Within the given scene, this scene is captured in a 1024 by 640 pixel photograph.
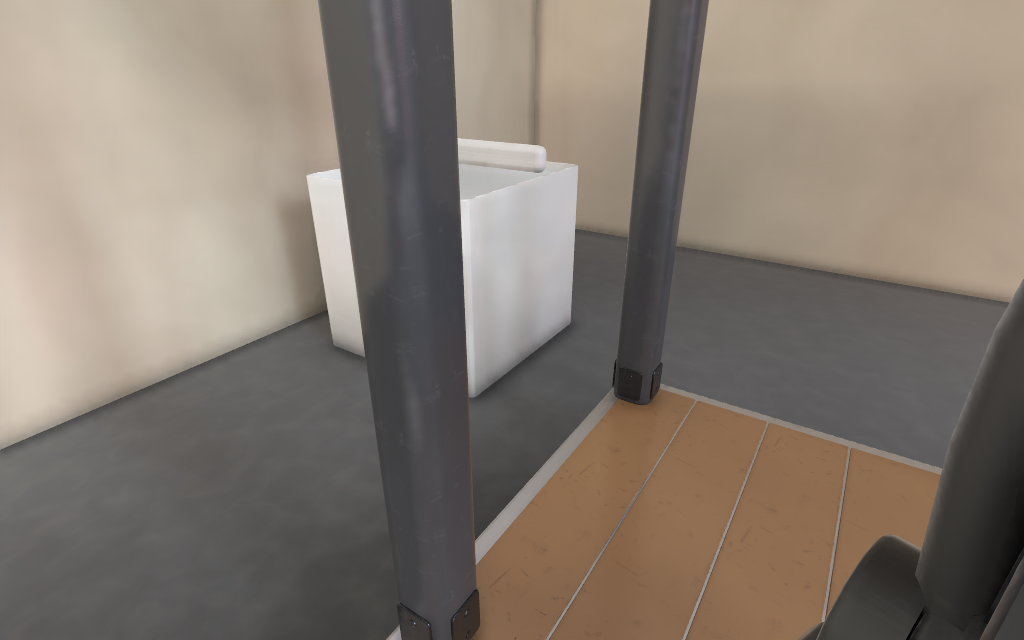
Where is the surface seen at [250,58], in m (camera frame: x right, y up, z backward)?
(-0.499, 0.499, -1.041)

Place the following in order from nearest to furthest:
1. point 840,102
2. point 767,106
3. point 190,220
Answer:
point 190,220, point 840,102, point 767,106

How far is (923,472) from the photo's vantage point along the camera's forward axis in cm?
60.1

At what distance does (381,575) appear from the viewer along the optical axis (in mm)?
648

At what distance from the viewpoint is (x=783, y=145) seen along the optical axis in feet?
4.993

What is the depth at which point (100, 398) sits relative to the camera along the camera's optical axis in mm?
961

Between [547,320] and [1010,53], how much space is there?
3.920ft

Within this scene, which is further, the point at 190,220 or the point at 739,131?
the point at 739,131

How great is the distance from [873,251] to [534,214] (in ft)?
3.502

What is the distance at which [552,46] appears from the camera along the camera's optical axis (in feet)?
5.851

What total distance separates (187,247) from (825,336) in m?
1.327

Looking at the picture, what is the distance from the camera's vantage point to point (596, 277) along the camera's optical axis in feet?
5.038

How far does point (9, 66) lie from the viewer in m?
0.764

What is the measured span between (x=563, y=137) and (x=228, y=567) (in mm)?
1618

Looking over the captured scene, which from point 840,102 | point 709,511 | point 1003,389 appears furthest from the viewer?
point 840,102

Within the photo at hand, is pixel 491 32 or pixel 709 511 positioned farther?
pixel 491 32

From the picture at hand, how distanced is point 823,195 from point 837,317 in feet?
1.355

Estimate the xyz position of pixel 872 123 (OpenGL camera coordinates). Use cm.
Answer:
(92.2, 50.3, -139.5)

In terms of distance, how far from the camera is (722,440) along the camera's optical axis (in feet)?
2.141

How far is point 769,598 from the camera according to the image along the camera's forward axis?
461 mm

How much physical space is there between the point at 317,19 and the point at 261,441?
86.2 centimetres

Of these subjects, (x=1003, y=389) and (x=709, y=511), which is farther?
(x=709, y=511)

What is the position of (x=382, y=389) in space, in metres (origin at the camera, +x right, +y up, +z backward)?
(-0.075, -0.040, -0.316)
